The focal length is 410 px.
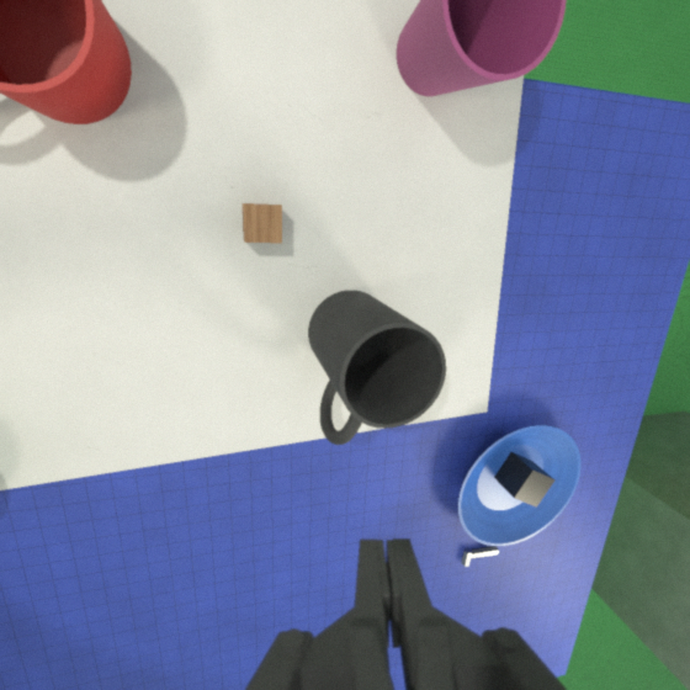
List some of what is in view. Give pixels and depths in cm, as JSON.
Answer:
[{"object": "plate", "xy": [505, 513], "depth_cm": 46.9}, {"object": "hex key", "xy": [477, 553], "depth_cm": 47.4}, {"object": "block", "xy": [261, 223], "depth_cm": 28.1}, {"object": "mug", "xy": [377, 369], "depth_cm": 34.2}, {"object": "cup", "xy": [482, 38], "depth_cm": 28.1}]

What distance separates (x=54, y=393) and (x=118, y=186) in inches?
6.27

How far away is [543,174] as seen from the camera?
356 mm

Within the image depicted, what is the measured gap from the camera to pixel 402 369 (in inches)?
12.42

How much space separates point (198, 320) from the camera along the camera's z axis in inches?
12.42

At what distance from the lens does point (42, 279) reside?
0.916ft

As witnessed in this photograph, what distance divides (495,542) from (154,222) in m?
0.463

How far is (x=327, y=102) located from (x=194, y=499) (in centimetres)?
34.1

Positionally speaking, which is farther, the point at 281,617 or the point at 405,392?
the point at 281,617

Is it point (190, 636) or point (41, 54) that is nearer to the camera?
point (41, 54)

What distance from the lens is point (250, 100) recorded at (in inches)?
10.99

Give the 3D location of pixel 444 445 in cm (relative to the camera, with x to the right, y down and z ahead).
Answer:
(10.2, 10.3, 42.1)

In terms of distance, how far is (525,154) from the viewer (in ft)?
1.134

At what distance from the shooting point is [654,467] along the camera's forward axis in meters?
1.147

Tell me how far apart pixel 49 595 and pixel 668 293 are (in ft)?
2.190

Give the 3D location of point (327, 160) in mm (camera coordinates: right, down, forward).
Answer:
(-13, -137, 304)

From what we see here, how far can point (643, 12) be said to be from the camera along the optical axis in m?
1.002
